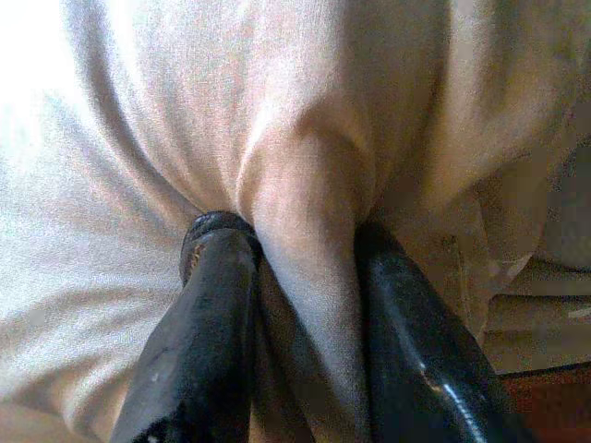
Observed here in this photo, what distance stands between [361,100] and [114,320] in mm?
88

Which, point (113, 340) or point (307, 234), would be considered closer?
point (307, 234)

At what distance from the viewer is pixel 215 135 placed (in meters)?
0.082

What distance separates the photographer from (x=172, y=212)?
0.095 meters

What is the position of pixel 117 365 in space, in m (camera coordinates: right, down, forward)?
(-0.048, 0.041, 0.102)

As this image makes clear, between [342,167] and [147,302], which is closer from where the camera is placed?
[342,167]

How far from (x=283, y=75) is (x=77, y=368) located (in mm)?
100

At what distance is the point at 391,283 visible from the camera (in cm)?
6.8

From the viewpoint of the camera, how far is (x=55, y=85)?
0.302 ft

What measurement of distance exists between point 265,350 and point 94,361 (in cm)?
6.0

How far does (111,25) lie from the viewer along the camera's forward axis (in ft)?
0.270

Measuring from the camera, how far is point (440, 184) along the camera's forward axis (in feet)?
0.298

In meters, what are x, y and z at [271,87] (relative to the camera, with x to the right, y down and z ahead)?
(-0.004, -0.026, 0.072)

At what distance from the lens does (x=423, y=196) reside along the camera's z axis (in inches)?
3.67

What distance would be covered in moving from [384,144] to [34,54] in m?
0.090

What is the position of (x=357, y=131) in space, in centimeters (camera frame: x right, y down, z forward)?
(1.3, -1.7, 7.3)

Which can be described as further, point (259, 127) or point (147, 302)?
point (147, 302)

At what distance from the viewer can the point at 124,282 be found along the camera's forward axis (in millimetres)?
102

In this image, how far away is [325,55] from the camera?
0.067 m

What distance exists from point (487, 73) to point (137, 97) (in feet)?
0.258
